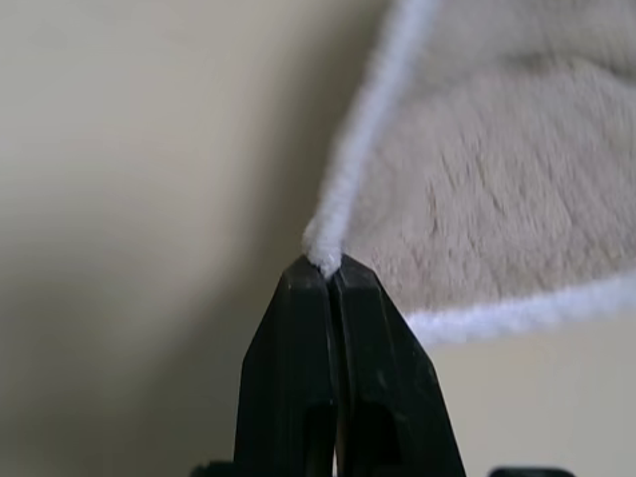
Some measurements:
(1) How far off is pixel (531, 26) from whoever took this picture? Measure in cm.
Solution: 23.0 cm.
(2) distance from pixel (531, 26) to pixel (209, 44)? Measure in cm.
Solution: 13.9 cm.
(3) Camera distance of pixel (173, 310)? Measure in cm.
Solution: 16.4 cm.
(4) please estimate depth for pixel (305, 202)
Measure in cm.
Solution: 19.6 cm.
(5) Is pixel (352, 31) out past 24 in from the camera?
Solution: No.
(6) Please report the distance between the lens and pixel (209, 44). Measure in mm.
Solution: 219 mm.
